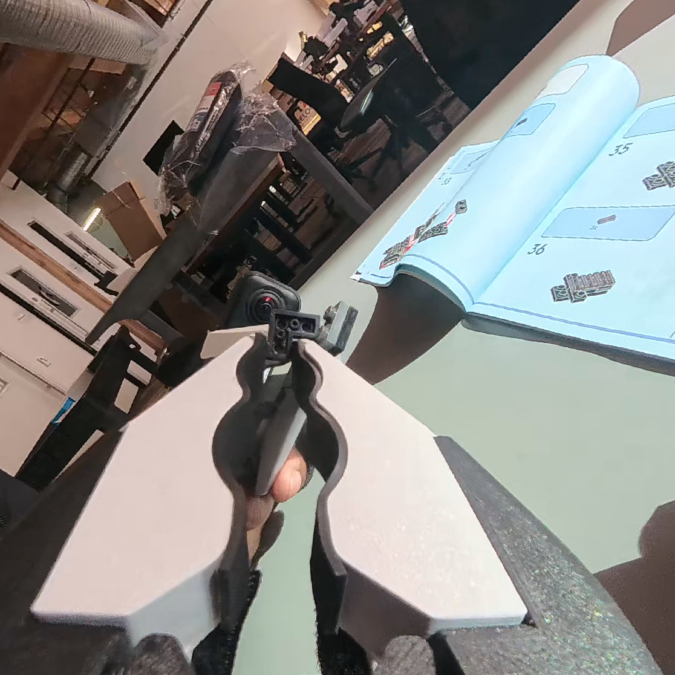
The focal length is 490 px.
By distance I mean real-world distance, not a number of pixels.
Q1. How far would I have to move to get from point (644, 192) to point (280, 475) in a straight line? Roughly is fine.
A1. 0.19 metres

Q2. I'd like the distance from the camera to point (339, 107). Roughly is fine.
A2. 3.35 metres

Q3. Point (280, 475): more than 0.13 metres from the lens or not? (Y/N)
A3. Y

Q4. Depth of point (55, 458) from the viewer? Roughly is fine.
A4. 1.54 metres

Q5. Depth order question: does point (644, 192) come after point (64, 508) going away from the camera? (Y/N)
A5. Y

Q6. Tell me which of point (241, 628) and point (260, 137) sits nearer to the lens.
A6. point (241, 628)

